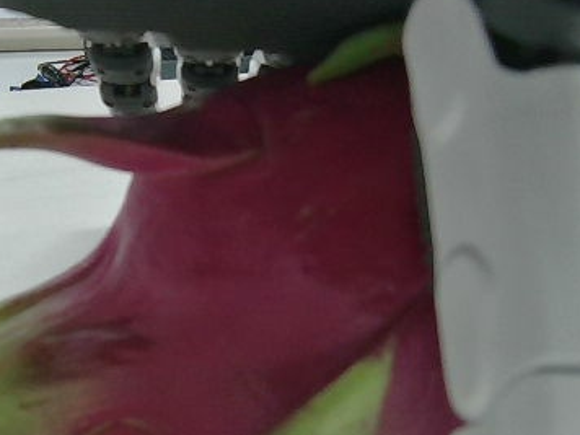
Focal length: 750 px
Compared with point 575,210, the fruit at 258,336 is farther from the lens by 3.3 centimetres.
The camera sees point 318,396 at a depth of 10.0 centimetres.
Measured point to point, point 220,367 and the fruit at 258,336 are 0.8 centimetres apart.
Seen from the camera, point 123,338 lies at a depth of 11.1 centimetres.
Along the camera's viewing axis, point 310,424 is 9.9 centimetres out.
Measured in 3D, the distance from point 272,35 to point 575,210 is 4.6 centimetres.
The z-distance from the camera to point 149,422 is 11.0 centimetres.
